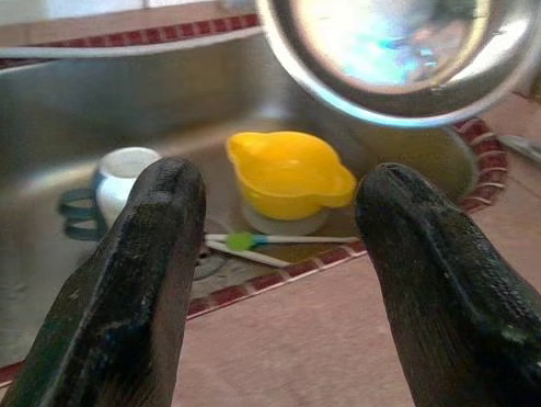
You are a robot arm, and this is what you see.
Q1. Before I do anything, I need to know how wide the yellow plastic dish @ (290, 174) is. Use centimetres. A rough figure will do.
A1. 11 centimetres

